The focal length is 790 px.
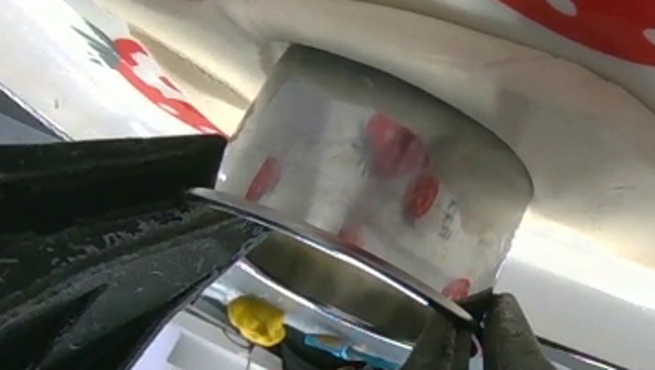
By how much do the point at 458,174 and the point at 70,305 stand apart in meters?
0.066

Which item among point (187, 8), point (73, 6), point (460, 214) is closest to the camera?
point (460, 214)

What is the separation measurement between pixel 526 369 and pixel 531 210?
0.206 feet

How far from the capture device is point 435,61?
12.4 cm

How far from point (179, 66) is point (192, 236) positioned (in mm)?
62

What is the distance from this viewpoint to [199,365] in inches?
38.68

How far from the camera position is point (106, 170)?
14.7 cm

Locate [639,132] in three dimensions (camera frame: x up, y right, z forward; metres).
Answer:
(0.008, 0.046, 0.111)

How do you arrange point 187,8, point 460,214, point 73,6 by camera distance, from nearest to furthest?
point 460,214, point 187,8, point 73,6

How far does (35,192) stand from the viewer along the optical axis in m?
0.138

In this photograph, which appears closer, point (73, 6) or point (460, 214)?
point (460, 214)

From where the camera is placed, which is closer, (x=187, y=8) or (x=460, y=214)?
(x=460, y=214)

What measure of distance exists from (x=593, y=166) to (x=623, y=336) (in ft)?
0.405

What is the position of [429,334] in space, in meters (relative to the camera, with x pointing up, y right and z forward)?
(-0.022, 0.015, 0.115)

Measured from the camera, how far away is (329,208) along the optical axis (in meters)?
0.133

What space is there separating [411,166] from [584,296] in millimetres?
104

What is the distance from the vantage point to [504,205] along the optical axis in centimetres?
14.0

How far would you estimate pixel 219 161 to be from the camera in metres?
0.167

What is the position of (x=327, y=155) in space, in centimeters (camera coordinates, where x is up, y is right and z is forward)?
(0.5, 0.1, 13.6)

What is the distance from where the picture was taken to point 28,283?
0.392 feet

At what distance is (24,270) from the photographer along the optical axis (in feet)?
0.393

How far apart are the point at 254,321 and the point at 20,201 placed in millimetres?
535
